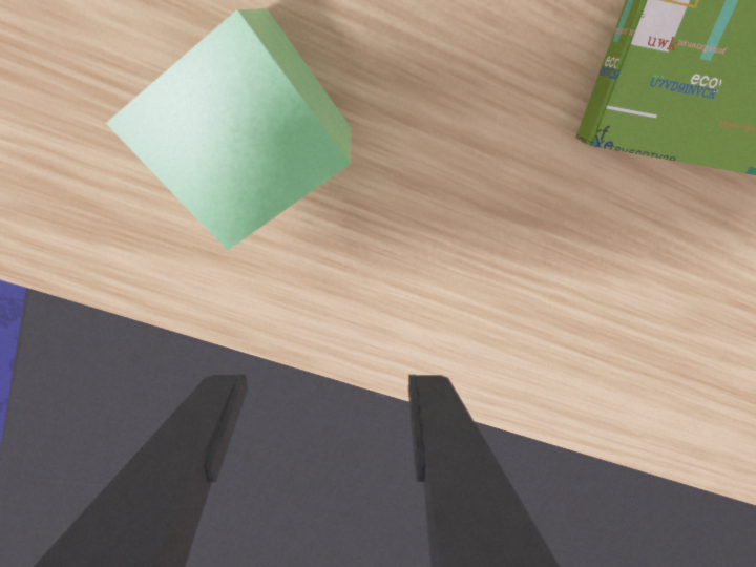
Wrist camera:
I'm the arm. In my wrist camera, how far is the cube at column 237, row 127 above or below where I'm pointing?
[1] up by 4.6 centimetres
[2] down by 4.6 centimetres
[1] up by 4.6 centimetres
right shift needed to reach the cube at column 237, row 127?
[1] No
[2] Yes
[1] No
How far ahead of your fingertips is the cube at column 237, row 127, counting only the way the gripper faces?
2.9 centimetres.
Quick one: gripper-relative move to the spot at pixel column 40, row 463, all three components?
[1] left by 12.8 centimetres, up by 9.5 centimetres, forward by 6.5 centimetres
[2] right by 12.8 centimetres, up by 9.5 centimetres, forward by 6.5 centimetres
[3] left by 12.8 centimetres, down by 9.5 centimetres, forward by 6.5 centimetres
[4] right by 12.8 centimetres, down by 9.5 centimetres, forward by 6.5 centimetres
[3] left by 12.8 centimetres, down by 9.5 centimetres, forward by 6.5 centimetres
